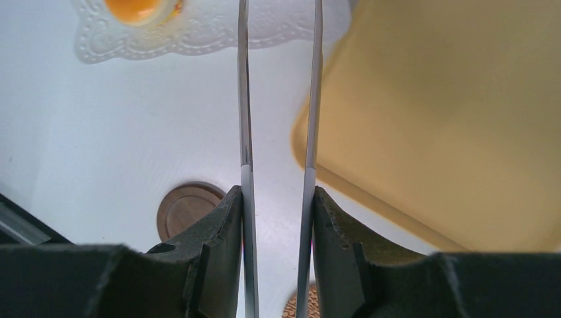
How far are the point at 158,79 and the point at 249,120 from each other?
1: 0.049 m
2: 0.025 m
3: 0.097 m

3

the point at 225,87 or the point at 128,168 nearer to camera
1: the point at 128,168
2: the point at 225,87

2

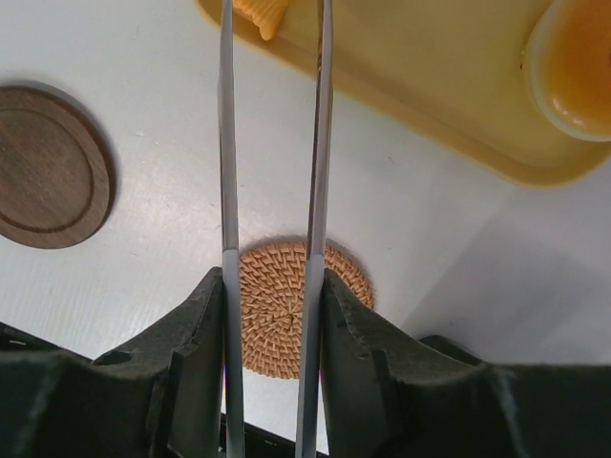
How far are the point at 474,185 and the point at 305,163 from each other?
1: 0.361 m
2: 0.181 m
3: 0.091 m

3

the point at 180,236 or the point at 530,81 nearer to camera
1: the point at 180,236
2: the point at 530,81

2

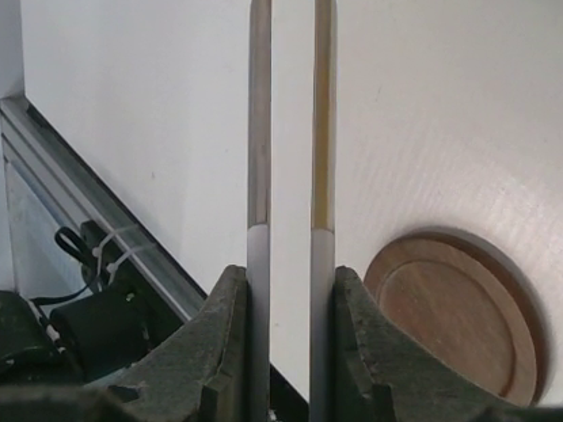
How far are the point at 117,312 and the point at 164,3 from each other?
1: 0.321 m
2: 0.225 m

2

the point at 224,21 or the point at 206,402 nearer to camera
1: the point at 224,21
2: the point at 206,402

2

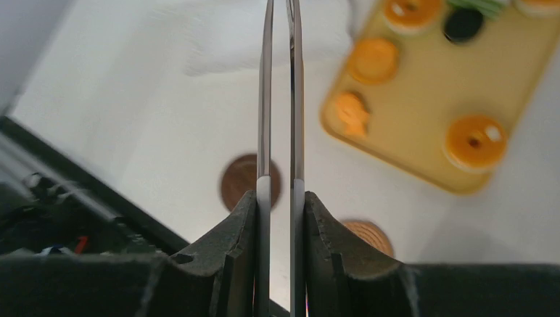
How far are the point at 543,165 and the point at 558,133 from each other?
1: 0.020 m
2: 0.040 m
3: 0.029 m

2

